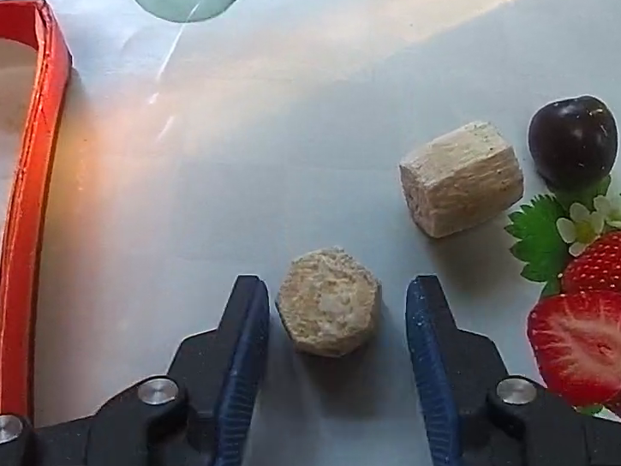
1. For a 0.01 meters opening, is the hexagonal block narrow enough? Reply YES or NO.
NO
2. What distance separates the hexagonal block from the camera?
Approx. 0.110 meters
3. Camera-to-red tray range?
Approx. 0.115 meters
